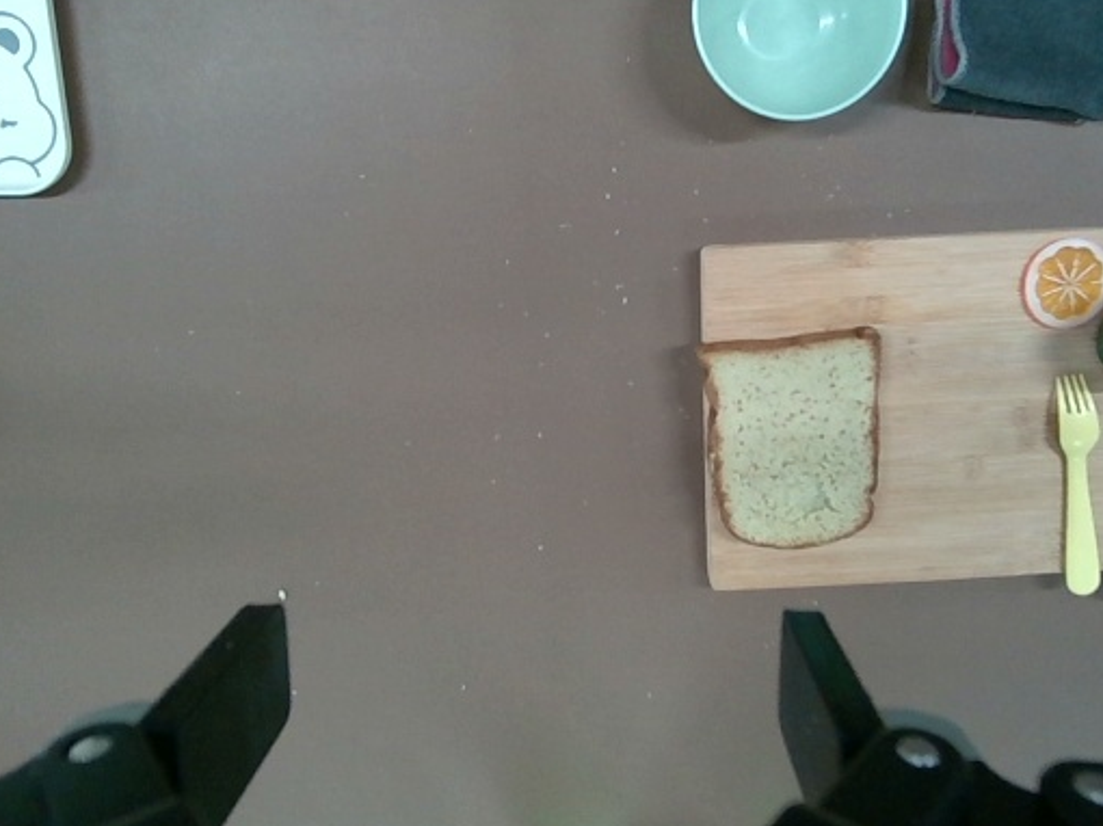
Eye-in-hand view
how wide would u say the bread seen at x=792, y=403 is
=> Approximately 10.8 cm.
